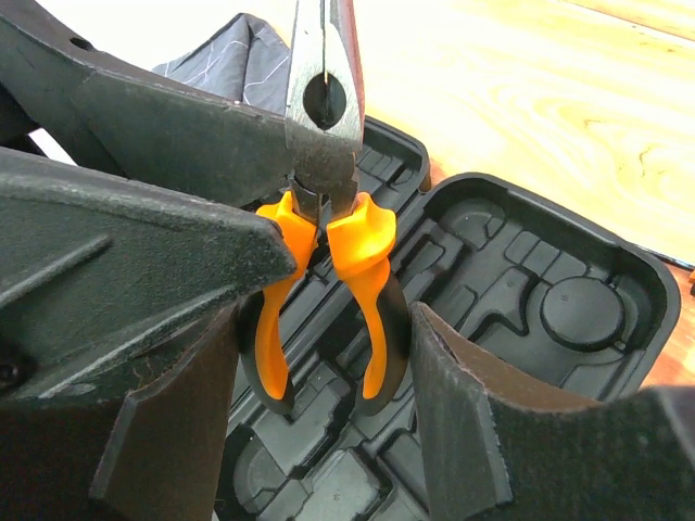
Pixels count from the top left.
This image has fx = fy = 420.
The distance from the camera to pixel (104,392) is seven centimetres.
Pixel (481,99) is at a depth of thirty-two centimetres.
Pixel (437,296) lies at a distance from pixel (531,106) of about sixteen centimetres.
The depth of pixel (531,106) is thirty centimetres.
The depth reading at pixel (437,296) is twenty-five centimetres.
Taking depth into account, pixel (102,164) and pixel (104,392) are nine centimetres apart.
